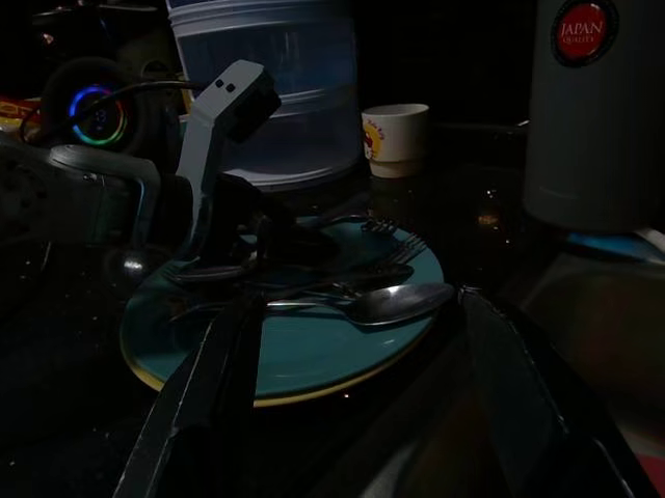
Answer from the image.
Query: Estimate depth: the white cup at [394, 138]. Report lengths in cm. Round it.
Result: 52
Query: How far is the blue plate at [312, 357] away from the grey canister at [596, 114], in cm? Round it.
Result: 28
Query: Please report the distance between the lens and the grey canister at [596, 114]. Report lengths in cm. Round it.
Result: 32
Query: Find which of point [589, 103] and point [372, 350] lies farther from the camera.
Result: point [589, 103]
